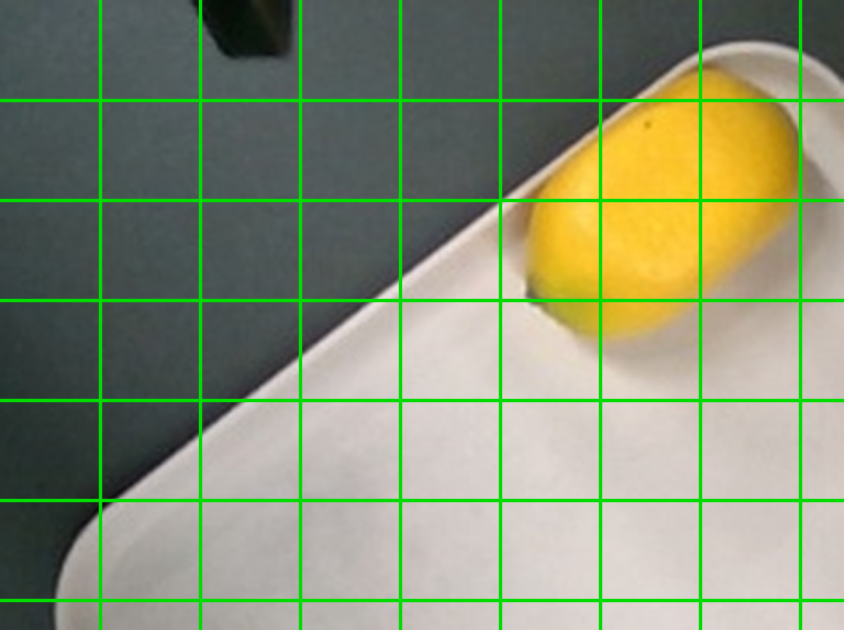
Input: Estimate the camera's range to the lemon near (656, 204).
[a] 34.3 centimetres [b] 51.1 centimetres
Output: [a] 34.3 centimetres
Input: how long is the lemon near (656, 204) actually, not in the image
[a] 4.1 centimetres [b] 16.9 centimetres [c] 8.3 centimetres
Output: [c] 8.3 centimetres
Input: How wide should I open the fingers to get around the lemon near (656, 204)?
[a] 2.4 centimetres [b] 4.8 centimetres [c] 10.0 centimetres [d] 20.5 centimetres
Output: [b] 4.8 centimetres
